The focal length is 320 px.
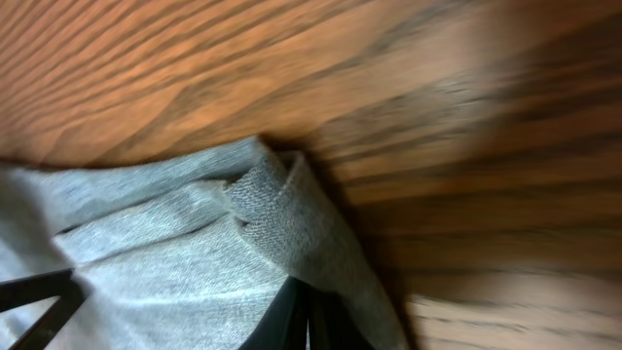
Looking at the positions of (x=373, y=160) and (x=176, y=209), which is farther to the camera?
(x=176, y=209)

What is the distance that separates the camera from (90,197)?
0.500 feet

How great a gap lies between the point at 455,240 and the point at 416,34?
4.6 cm

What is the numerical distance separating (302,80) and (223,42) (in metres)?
0.026

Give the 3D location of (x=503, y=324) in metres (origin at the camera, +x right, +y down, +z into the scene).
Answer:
(0.046, 0.036, 0.076)

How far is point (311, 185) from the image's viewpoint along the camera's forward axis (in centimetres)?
8.3

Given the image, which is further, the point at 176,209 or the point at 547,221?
the point at 176,209

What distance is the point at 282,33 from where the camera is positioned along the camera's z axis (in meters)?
0.075

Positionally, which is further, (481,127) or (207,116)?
(207,116)

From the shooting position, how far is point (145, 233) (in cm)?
13.3

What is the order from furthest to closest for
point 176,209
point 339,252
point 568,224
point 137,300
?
point 137,300, point 176,209, point 339,252, point 568,224

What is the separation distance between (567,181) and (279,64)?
66mm

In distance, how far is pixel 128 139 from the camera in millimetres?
127

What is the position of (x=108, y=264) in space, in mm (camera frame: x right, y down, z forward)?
(-102, 45, 157)

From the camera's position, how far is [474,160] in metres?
0.065

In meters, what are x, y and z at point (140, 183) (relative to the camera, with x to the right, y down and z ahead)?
(-0.069, 0.004, 0.127)

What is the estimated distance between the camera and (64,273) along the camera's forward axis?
179 millimetres

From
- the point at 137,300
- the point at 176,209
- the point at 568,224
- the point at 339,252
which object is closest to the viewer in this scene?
the point at 568,224

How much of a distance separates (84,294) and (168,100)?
0.495 ft

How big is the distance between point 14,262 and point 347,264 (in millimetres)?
291

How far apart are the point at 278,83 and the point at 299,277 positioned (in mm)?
52

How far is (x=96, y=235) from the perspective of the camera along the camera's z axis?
0.153m

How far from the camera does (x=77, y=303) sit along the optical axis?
0.179m
